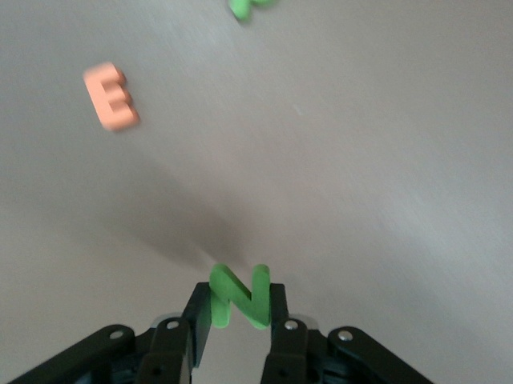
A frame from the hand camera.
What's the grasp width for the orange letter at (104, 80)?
2.1 cm, roughly.
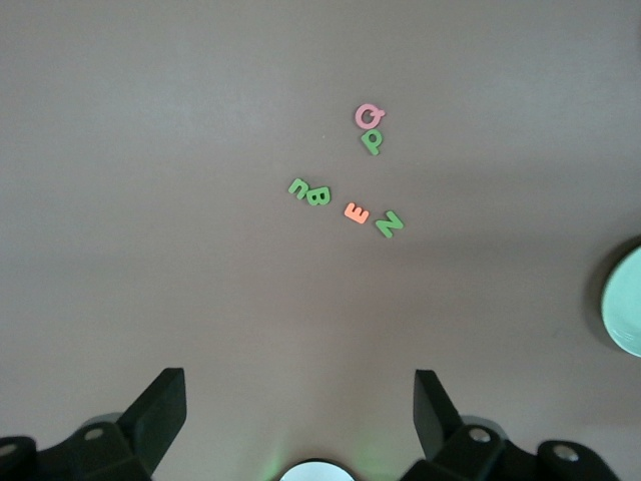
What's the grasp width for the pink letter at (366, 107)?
3.4 cm, roughly.
